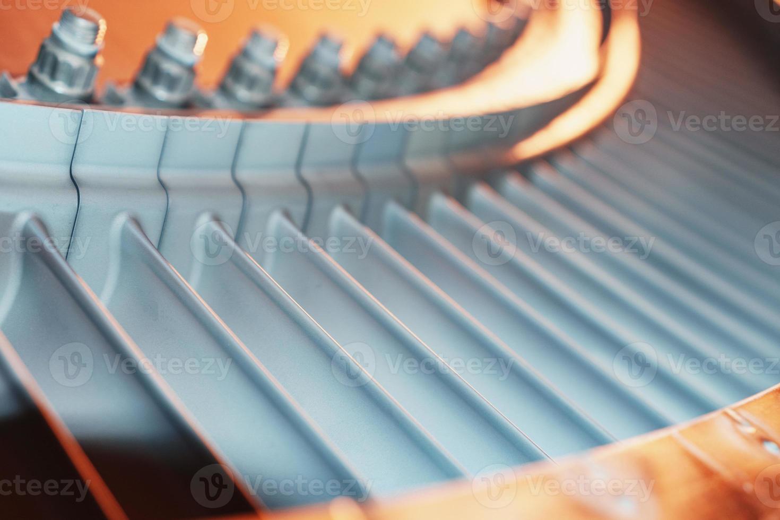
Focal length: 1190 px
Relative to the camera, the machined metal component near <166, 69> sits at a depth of 59 cm.
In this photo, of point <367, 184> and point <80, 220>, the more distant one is point <367, 184>.
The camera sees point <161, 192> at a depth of 53 cm.
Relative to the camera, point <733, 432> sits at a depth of 42 cm.
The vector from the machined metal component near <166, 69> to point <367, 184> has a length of 12 cm.
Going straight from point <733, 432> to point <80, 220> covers 28 cm.
